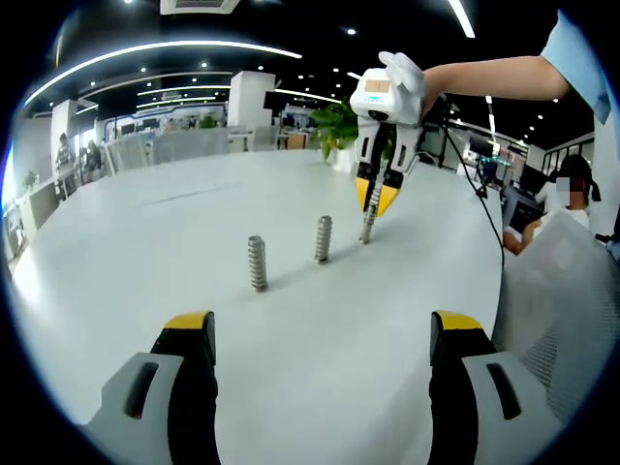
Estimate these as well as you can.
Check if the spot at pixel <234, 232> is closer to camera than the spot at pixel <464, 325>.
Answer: Nope.
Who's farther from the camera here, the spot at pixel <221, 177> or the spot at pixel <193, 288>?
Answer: The spot at pixel <221, 177>.
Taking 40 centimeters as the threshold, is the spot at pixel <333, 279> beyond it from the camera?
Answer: Nope.
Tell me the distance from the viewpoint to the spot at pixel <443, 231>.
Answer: About 36.5 centimeters.
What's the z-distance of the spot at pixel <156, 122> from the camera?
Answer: About 364.3 centimeters.
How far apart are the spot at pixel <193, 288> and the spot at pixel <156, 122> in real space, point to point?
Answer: About 609.0 centimeters.
